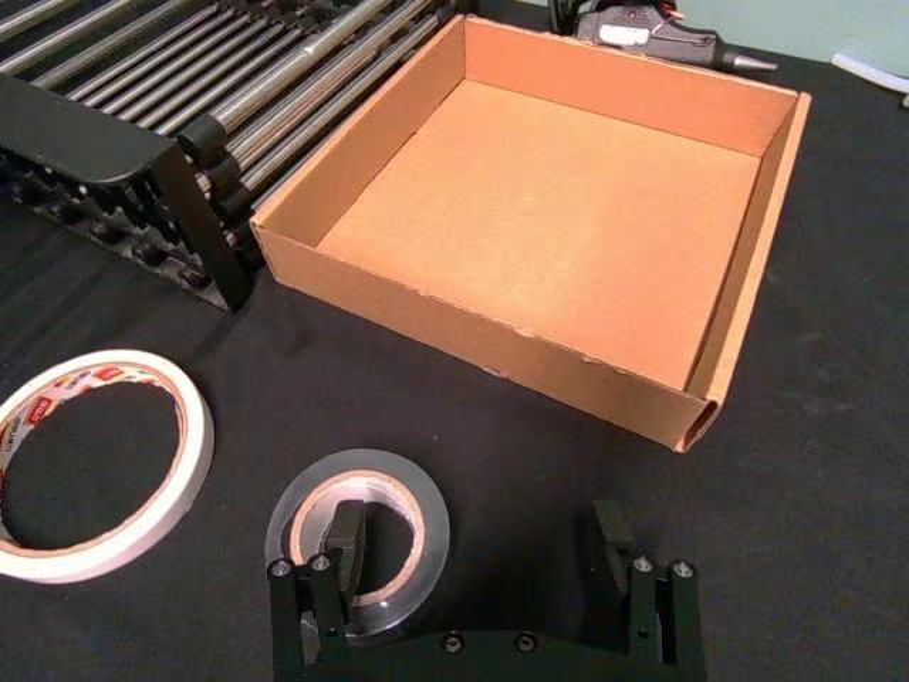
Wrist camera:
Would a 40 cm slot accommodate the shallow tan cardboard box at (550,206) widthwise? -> yes
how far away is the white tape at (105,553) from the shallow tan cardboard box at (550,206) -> 24.5 cm
